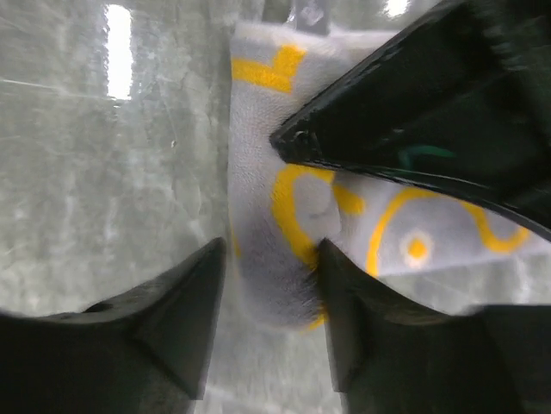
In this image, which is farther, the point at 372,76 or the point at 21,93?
the point at 21,93

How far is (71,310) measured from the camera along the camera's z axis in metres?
0.163

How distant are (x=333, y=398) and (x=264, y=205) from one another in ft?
0.472

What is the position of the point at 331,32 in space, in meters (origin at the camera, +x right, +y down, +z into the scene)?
(0.024, -0.082, 0.159)

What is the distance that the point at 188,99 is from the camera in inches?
6.02

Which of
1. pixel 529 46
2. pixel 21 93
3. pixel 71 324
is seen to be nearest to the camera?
pixel 71 324

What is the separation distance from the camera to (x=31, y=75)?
138 mm

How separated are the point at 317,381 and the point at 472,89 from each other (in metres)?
0.180

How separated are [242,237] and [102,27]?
10.5 centimetres

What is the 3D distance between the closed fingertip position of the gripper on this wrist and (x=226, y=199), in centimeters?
3.5

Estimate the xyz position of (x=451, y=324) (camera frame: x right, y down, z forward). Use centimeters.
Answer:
(2.0, 1.4, 3.9)

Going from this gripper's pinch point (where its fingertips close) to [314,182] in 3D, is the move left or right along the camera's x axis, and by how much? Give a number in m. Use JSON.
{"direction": "right", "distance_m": 0.019}

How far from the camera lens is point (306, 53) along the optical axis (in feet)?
0.456

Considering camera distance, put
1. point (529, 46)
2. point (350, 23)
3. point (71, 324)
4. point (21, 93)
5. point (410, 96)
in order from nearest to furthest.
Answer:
1. point (71, 324)
2. point (529, 46)
3. point (410, 96)
4. point (21, 93)
5. point (350, 23)

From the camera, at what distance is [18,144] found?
0.467ft

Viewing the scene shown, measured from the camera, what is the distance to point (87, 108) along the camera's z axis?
0.476ft

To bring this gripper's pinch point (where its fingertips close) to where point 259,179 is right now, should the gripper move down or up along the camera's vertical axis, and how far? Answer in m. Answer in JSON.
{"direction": "up", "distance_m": 0.029}

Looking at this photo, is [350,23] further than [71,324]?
Yes

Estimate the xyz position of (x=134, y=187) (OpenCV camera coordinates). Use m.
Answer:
(-0.068, -0.008, 0.156)

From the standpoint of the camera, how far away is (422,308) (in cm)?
7.8

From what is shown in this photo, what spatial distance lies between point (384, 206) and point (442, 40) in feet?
0.302

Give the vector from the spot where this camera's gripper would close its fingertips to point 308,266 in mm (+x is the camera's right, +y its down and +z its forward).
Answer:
(17, 8, -1)

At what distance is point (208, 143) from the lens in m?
0.159

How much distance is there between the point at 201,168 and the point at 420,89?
0.330 ft

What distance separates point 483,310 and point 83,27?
16.8 centimetres

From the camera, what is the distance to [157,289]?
0.090m
